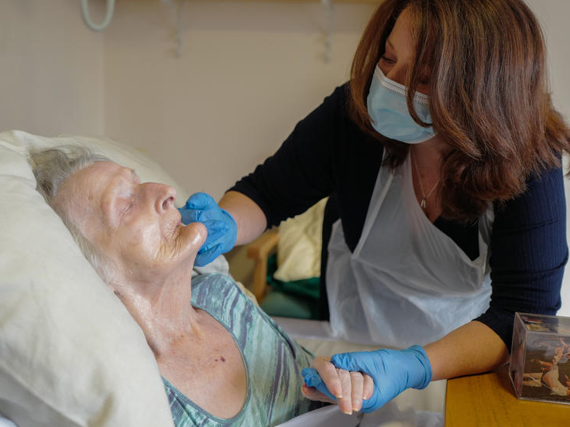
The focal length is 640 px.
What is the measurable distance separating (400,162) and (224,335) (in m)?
0.58

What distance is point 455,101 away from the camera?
3.81 feet

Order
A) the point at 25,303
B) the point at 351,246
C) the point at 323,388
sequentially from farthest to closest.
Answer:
the point at 351,246, the point at 323,388, the point at 25,303

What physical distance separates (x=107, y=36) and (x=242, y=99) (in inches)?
29.4

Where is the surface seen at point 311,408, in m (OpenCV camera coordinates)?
(0.05, 0.38, 1.27)

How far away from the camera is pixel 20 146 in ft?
3.76

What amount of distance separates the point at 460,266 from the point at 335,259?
1.32ft

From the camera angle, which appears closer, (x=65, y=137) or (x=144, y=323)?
(x=144, y=323)

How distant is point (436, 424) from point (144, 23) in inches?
96.5

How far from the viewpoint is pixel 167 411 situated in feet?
2.84

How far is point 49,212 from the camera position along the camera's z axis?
0.91 meters

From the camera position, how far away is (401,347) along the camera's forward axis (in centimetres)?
167

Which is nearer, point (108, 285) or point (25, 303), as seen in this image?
point (25, 303)

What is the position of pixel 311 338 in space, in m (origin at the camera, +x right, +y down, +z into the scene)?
(0.07, 0.32, 1.66)

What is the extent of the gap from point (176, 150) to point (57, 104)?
668 mm

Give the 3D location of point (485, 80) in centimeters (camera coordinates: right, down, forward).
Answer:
(36, -24, 115)

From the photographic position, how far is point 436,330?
164cm

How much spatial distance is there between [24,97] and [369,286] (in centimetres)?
152

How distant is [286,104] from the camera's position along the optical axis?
3012 millimetres

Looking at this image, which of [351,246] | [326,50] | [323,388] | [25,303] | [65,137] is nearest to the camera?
[25,303]

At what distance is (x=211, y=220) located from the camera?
1.28 meters

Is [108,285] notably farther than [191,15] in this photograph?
No

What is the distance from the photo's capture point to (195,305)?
1255 mm
